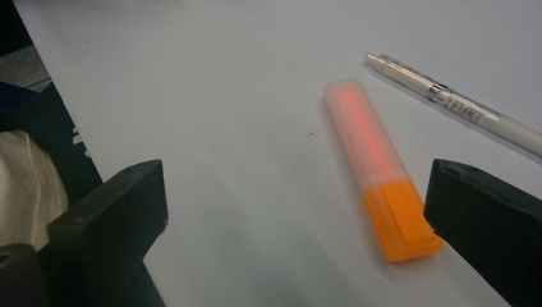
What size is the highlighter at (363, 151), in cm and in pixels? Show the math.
True size ≈ 11.4 cm
Opposite edges: (331, 85), (417, 258)
Apparent size = √((417 − 331)² + (258 − 85)²) = 193 px
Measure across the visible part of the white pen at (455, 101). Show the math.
True size ≈ 1.3 cm
Opposite edges: (450, 112), (460, 94)
Apparent size = √((460 − 450)² + (112 − 94)²) = 21 px
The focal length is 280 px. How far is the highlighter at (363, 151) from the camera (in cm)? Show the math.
Distance = focal length × true size ÷ apparent size = 280 × 11.4 ÷ 193 = 16.5 cm
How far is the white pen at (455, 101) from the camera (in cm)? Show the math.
Distance = focal length × true size ÷ apparent size = 280 × 1.3 ÷ 21 = 17.3 cm
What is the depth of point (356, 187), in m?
0.160
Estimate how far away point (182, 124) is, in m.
0.192
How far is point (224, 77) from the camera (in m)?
0.215
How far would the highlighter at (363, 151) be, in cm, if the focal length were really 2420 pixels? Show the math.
Distance = focal length × true size ÷ apparent size = 2420 × 11.4 ÷ 193 = 142.9 cm
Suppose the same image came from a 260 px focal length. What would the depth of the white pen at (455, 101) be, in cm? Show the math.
Distance = focal length × true size ÷ apparent size = 260 × 1.3 ÷ 21 = 16.1 cm
